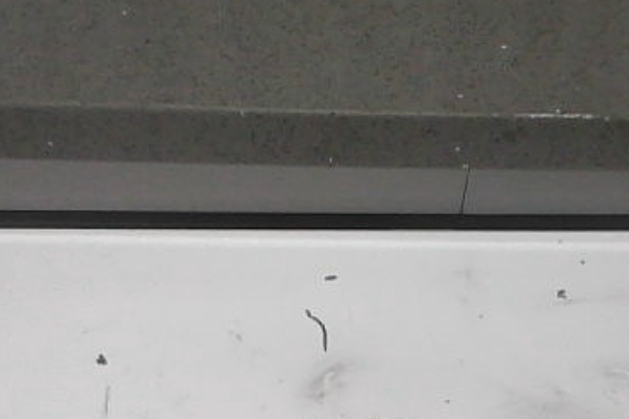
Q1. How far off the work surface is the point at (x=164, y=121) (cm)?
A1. It's 8.6 cm up.

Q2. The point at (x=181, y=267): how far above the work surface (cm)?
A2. Its height is 0.0 cm.

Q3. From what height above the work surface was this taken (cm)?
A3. It's 37.2 cm up.

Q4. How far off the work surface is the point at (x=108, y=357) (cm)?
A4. It's 0.0 cm up.

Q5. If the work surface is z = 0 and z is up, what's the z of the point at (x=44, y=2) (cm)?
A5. It's 9.6 cm up.

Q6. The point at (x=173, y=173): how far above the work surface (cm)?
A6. Its height is 4.3 cm.

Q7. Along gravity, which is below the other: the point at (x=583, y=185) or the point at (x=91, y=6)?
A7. It's the point at (x=583, y=185).

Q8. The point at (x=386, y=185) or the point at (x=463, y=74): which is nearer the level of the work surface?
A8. The point at (x=386, y=185) is lower.

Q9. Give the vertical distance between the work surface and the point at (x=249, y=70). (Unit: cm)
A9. It's 9.5 cm up.

